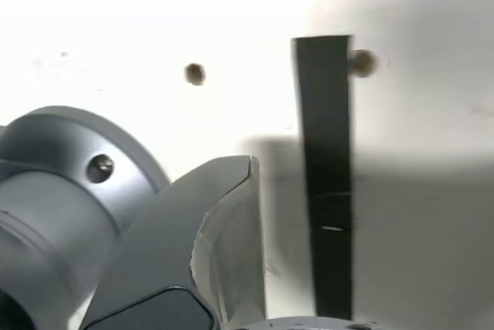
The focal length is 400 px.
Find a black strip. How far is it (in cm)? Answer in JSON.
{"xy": [322, 56], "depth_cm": 13.8}
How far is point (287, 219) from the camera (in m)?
0.181
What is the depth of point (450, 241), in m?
0.163
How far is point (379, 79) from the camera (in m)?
0.137
